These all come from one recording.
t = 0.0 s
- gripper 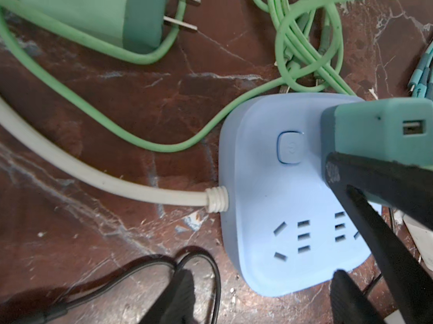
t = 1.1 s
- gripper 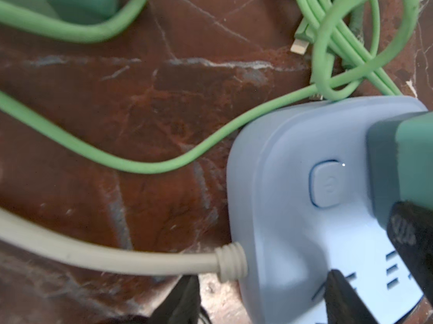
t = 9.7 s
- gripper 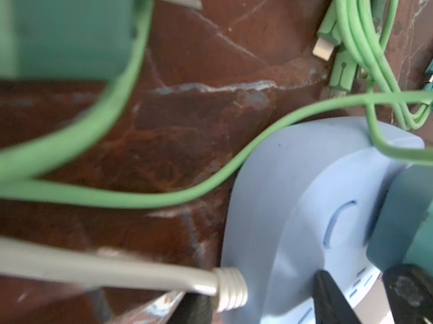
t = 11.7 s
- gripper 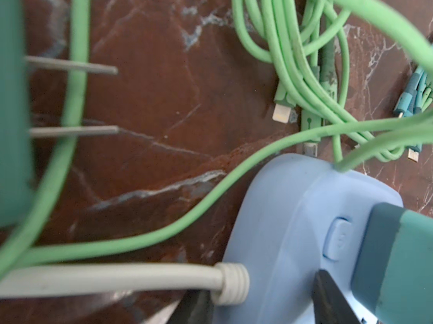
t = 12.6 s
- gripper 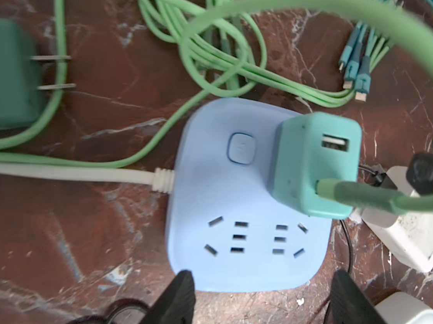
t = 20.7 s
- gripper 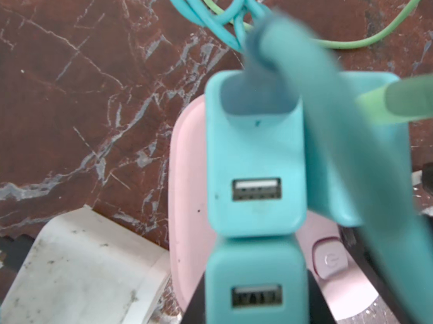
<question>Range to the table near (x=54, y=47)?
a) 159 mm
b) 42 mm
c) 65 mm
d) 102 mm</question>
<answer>a) 159 mm</answer>
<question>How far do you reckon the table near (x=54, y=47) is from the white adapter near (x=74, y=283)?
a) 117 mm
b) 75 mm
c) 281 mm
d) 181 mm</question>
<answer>a) 117 mm</answer>
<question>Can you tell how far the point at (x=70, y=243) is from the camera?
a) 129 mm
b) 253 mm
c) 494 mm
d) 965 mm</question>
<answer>a) 129 mm</answer>
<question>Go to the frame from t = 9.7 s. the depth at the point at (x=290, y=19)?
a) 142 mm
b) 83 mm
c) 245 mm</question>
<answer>b) 83 mm</answer>
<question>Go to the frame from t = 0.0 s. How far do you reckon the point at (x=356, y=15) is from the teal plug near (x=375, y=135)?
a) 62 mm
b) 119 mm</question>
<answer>b) 119 mm</answer>
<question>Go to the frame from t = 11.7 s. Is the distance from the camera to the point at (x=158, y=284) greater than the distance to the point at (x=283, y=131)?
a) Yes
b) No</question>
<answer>b) No</answer>
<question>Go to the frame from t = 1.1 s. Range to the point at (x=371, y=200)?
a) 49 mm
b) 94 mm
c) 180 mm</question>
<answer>b) 94 mm</answer>
